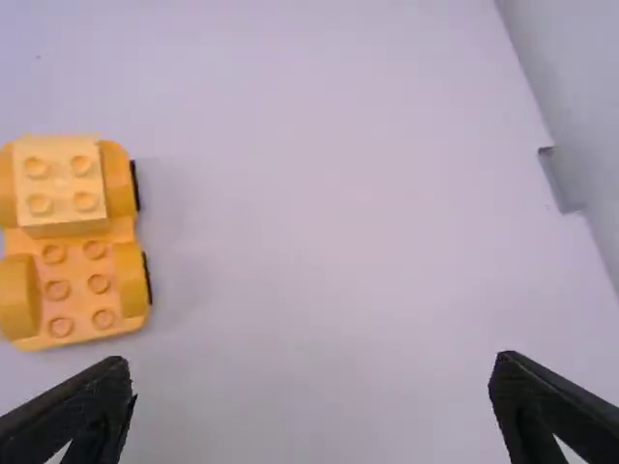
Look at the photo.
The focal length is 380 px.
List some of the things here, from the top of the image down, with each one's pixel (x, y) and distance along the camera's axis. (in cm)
- small grey metal bracket: [566, 199]; 35.0 cm
- orange toy block car: [73, 269]; 16.4 cm

